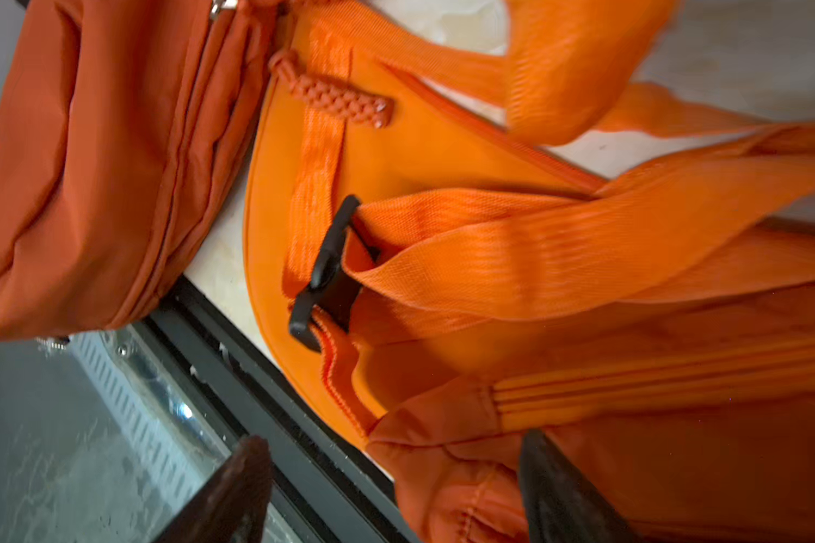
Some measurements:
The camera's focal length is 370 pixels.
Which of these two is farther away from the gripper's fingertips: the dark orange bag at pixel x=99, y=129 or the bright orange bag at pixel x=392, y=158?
dark orange bag
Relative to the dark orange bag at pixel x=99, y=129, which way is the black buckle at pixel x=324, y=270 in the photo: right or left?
right
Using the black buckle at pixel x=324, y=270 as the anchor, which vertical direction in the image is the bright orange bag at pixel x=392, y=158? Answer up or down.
up
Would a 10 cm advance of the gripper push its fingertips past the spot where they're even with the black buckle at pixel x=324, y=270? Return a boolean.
true
